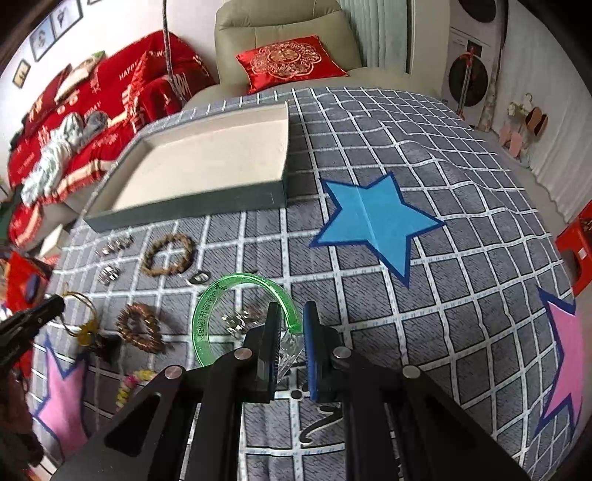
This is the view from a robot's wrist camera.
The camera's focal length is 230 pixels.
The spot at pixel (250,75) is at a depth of 29.5 in.
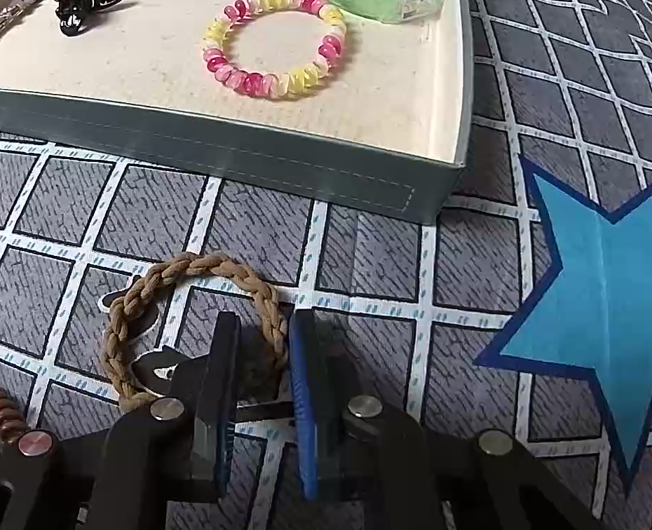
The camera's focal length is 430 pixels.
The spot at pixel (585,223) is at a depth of 6.1 in.
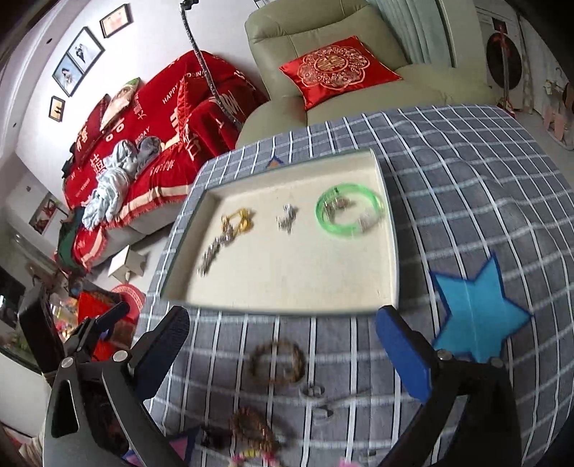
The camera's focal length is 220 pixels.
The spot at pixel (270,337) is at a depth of 8.2 in.
